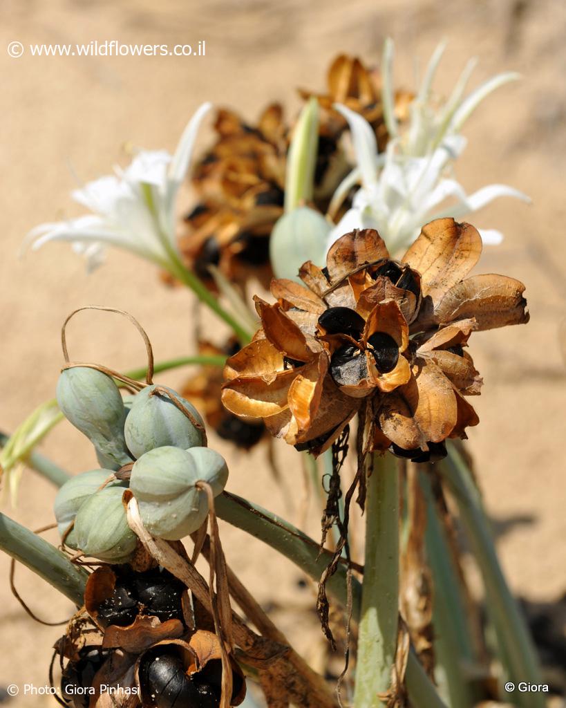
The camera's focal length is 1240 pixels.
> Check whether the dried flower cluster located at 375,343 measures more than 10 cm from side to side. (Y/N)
N
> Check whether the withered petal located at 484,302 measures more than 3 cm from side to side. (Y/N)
N
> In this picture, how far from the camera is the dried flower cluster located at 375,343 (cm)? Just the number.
32.7
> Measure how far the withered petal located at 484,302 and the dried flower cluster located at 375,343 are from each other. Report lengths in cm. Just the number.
3.2
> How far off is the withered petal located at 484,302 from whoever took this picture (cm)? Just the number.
33.3
